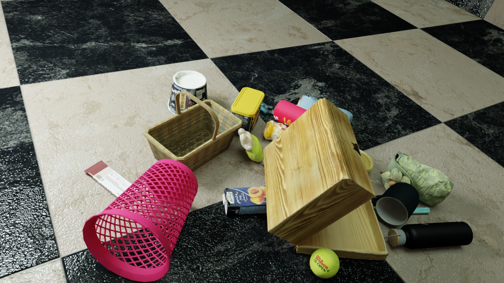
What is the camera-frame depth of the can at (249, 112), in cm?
114.0
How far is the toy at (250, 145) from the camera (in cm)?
104.6
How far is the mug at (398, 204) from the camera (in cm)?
96.8
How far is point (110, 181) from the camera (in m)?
0.912
